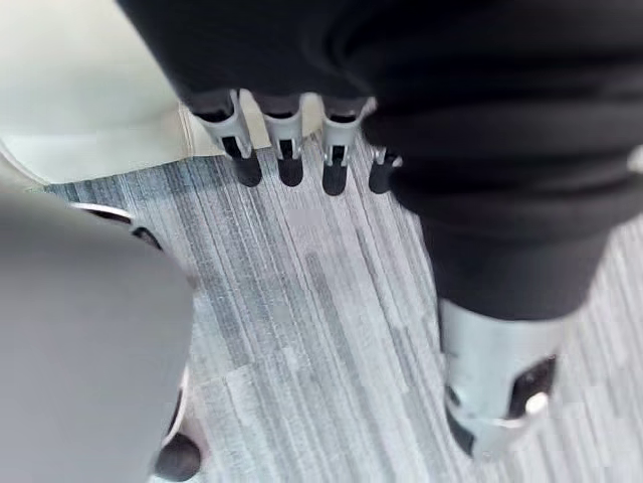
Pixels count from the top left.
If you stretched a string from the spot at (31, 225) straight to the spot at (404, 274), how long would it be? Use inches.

Straight line: 25.9 inches.

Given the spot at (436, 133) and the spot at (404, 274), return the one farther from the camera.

My answer is the spot at (404, 274).

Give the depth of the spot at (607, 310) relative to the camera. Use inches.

Estimated at 34.1 inches.

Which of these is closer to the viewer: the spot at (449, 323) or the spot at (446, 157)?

Closer: the spot at (446, 157)

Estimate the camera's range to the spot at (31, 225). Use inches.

The spot at (31, 225) sits about 4.7 inches away.

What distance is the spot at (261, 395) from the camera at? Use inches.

Its depth is about 22.5 inches.

